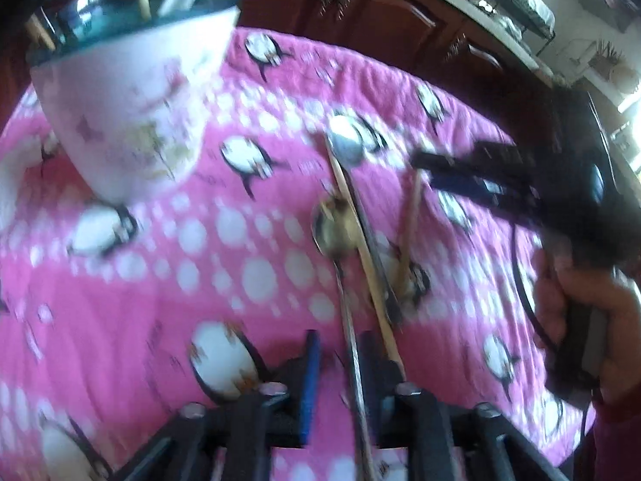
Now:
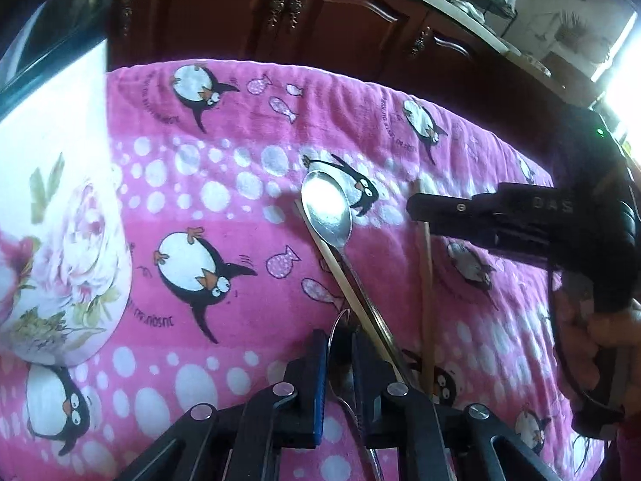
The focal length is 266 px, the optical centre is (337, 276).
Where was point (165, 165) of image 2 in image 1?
[232, 97]
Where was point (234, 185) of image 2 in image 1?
[282, 118]
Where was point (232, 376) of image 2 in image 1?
[261, 221]
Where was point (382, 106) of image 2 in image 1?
[400, 86]
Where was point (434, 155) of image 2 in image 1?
[438, 129]
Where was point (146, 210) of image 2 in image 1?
[216, 121]
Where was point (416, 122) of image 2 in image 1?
[426, 103]
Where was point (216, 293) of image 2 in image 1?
[261, 173]
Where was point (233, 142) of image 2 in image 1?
[286, 92]
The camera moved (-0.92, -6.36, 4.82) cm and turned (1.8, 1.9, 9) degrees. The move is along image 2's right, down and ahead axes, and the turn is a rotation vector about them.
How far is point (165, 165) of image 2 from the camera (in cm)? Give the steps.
Same point in image 1: (232, 97)
Lens distortion: too large to triangulate
Depth ≈ 13.7 cm
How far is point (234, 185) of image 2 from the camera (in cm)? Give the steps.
Same point in image 1: (282, 118)
Lens distortion: too large to triangulate
Depth ≈ 15.2 cm
